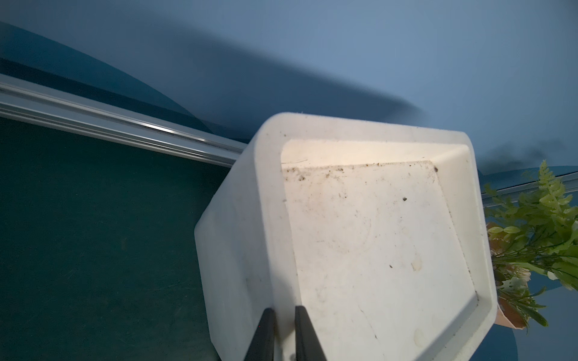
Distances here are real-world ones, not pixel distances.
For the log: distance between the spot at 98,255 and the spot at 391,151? About 0.361 m apart.
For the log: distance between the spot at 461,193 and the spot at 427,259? About 0.088 m apart.
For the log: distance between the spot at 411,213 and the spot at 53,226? About 0.414 m apart.
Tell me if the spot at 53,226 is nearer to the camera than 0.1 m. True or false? false
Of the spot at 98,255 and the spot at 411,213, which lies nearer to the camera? The closer one is the spot at 411,213.
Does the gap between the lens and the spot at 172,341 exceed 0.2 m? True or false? true
